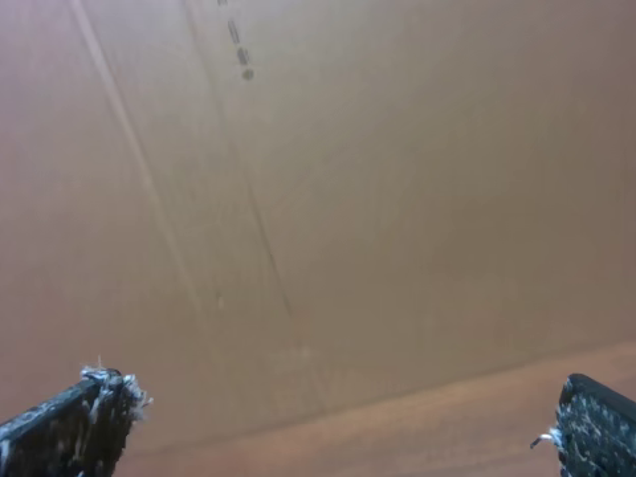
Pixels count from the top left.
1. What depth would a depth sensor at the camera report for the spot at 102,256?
Approx. 66.9 centimetres.
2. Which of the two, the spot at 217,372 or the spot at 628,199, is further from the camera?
The spot at 217,372.
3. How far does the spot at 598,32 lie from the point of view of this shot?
Approx. 49.7 centimetres.
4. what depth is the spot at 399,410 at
Approx. 62.3 centimetres.
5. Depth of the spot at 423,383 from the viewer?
Approx. 64.9 centimetres.
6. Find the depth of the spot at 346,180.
Approx. 59.3 centimetres.
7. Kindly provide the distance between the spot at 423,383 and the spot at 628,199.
Approx. 39.0 centimetres.
